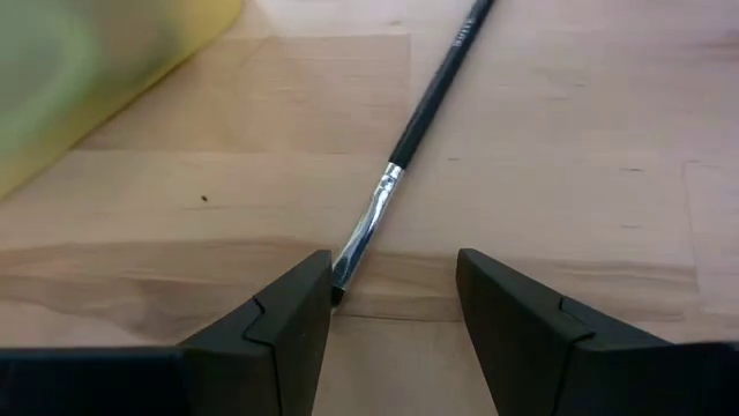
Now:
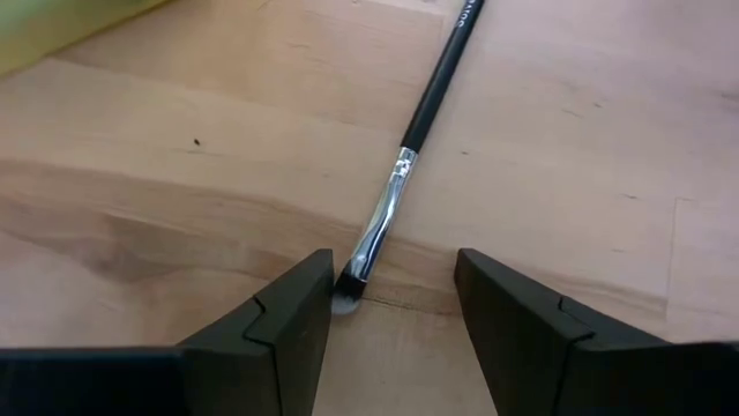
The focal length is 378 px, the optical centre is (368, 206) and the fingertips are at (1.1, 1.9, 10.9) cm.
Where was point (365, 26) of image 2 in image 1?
[340, 60]
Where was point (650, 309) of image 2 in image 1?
[678, 281]
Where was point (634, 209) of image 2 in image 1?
[638, 182]
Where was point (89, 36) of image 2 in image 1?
[100, 125]
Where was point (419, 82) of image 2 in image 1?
[397, 101]
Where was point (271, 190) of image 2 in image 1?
[275, 229]
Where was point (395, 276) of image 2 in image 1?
[405, 291]
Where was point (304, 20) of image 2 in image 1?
[283, 67]
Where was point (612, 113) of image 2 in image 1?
[599, 90]
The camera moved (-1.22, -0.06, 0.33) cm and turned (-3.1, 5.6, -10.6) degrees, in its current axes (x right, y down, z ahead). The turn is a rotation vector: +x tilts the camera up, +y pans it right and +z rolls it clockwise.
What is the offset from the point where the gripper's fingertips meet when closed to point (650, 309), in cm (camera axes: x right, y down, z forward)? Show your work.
Match in image 1: (678, 281)
Lens distortion: small
Without the rotation = (678, 281) rotated by (3.1, -5.6, 10.6) degrees = (602, 304)
Shift in x = 602 - 650 = -48 px
Pixels from centre = 602 - 368 = 234 px
Depth = (focal length × move right - pixels from centre × move ahead) / shift = (378 × (-1.22) - 234 × 0.33) / (-48) = (-461.16 - 77.22) / (-48) = -538.38 / (-48) = 11.2 cm
Right of the camera ≈ 8.5 cm
Down from the camera ≈ 3.1 cm
Offset = (right, down, depth) - fingertips = (8.5, 3.1, 11.2) - (1.1, 1.9, 10.9) = (7.4, 1.2, 0.3) cm
Would the fingertips close on that exact spot? no
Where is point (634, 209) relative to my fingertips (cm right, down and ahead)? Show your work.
Match in image 1: (638, 182)
Lens distortion: small
Without the rotation = (638, 182) rotated by (3.1, -5.6, 10.6) degrees = (588, 208)
Shift in x = 588 - 634 = -46 px
Pixels from centre = 588 - 368 = 220 px
Depth = (focal length × move right - pixels from centre × move ahead) / shift = (378 × (-1.22) - 220 × 0.33) / (-46) = (-461.16 - 72.6) / (-46) = -533.76 / (-46) = 11.6 cm
Right of the camera = (x - centre x) × depth / focal length = (634 - 368) × 11.6 / 378 = 8.2 cm
Down from the camera = (y - centre y) × depth / focal length = (209 - 206) × 11.6 / 378 = 0.1 cm
Offset = (right, down, depth) - fingertips = (8.2, 0.1, 11.6) - (1.1, 1.9, 10.9) = (7.1, -1.8, 0.7) cm
Would the fingertips close on that exact spot? no
